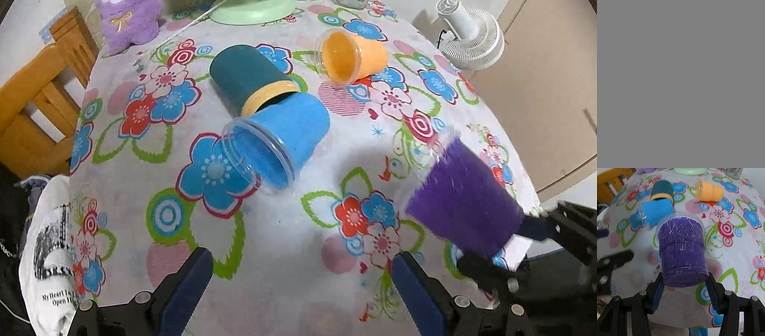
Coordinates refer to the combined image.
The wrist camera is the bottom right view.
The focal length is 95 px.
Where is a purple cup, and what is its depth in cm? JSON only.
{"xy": [682, 250], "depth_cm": 9.4}
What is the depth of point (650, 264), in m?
0.213
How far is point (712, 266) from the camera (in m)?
0.209
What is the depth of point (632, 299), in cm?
6.4
